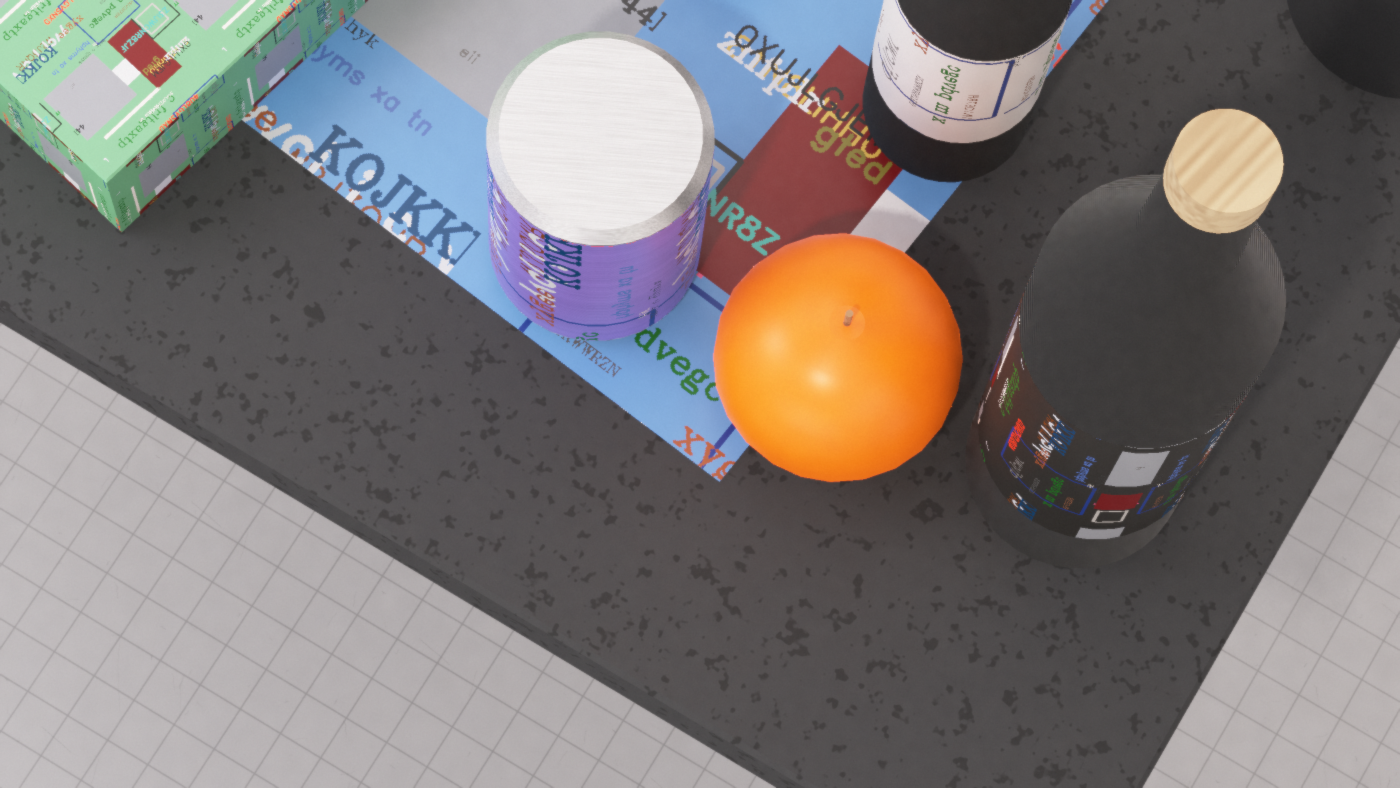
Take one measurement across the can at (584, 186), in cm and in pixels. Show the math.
Physical span ≈ 7.1 cm
Edge pixels: (487, 186), (708, 186)
Apparent span = 708 - 487 = 221 px
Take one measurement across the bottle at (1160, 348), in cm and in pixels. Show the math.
Physical span ≈ 7.4 cm
Edge pixels: (1033, 269), (1243, 400)
Apparent span = √((1243 - 1033)² + (400 - 269)²) = 248 px
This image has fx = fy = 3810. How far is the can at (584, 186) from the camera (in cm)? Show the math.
Depth = focal length · physical span / apparent span = 3810 · 7.1 / 221 = 122.4 cm
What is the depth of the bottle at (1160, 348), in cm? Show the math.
Depth = focal length · physical span / apparent span = 3810 · 7.4 / 248 = 113.7 cm
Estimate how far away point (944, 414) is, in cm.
127.5
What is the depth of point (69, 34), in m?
1.294
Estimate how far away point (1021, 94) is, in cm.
128.0
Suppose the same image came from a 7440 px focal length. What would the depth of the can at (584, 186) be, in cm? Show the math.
Depth = focal length · physical span / apparent span = 7440 · 7.1 / 221 = 239.0 cm
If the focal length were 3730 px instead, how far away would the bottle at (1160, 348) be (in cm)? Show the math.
Depth = focal length · physical span / apparent span = 3730 · 7.4 / 248 = 111.3 cm
